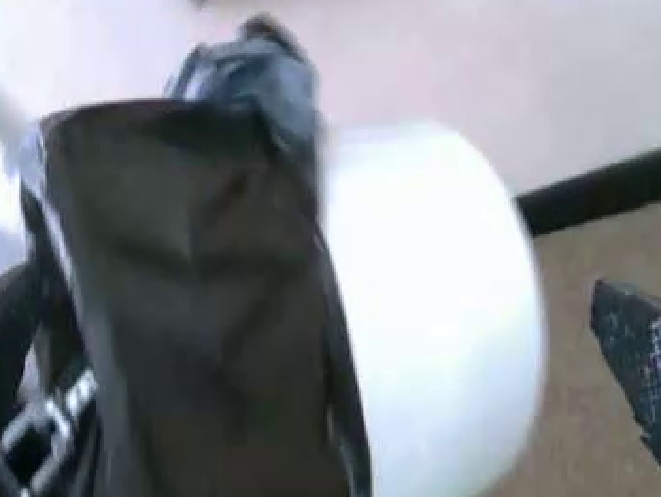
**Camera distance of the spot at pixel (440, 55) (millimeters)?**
Approximately 631 millimeters

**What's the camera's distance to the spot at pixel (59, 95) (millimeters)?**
Approximately 774 millimeters

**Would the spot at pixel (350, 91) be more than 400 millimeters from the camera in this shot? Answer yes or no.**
Yes

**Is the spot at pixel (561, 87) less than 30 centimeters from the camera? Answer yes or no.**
No

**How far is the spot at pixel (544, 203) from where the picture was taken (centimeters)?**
Approximately 73.5 centimeters

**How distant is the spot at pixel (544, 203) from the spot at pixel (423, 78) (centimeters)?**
Approximately 19.1 centimeters

